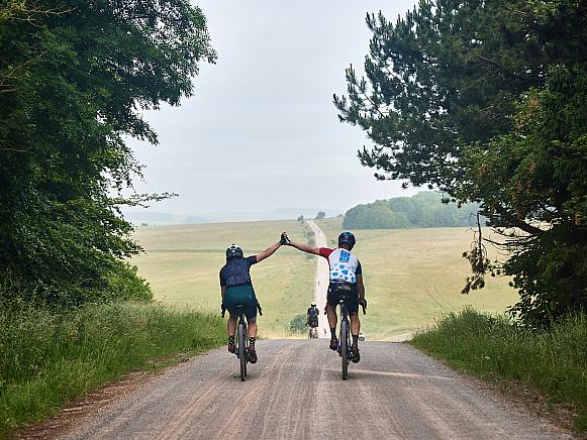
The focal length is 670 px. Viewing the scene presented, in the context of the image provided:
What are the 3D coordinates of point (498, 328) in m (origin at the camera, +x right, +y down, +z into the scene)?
(4.50, 2.38, 14.76)

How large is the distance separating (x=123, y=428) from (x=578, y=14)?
34.5ft

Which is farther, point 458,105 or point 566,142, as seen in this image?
point 458,105

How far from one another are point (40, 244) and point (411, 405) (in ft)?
37.6

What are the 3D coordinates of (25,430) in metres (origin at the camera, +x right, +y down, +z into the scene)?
(-2.95, 2.32, 7.44)

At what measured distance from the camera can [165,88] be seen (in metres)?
27.0

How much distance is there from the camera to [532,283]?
14956 mm

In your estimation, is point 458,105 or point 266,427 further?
point 458,105

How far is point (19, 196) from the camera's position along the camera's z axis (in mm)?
15668

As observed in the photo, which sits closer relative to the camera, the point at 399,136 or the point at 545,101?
the point at 545,101

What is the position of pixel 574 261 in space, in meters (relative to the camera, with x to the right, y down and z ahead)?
(5.43, 0.81, 12.99)

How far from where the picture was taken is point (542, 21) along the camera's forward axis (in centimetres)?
1662

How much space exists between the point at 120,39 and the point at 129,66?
7.35 ft

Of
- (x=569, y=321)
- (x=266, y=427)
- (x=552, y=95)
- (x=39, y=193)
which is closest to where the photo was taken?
(x=266, y=427)

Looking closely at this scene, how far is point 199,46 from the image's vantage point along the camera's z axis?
2720 cm

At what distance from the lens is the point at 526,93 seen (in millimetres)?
17101

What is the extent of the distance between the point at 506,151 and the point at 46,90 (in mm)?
12577

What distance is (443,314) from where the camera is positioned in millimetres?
20204

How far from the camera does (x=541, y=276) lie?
13.6 metres

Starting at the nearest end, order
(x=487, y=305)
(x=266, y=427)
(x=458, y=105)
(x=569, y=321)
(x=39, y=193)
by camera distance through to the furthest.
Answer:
1. (x=266, y=427)
2. (x=569, y=321)
3. (x=39, y=193)
4. (x=458, y=105)
5. (x=487, y=305)

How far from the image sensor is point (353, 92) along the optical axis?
28374mm

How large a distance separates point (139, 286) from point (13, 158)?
56.6 ft

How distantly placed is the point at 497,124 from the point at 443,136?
3.17m
